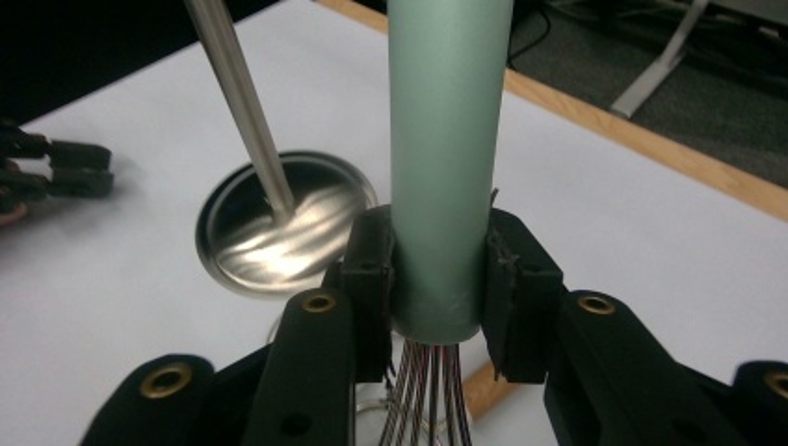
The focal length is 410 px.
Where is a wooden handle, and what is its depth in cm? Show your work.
Position in the image: (485, 391)
Edge pixels: (473, 376), (495, 403)
Size in pixels = √((495 - 473)² + (403 - 376)²) = 35 px
Real size ≈ 1.9 cm
Depth = focal length · real size / size in pixels = 410 · 1.9 / 35 = 22.3 cm
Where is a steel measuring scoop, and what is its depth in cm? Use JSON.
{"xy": [283, 209], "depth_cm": 31.7}
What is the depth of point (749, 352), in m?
0.27
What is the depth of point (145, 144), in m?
0.39
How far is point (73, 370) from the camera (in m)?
0.27
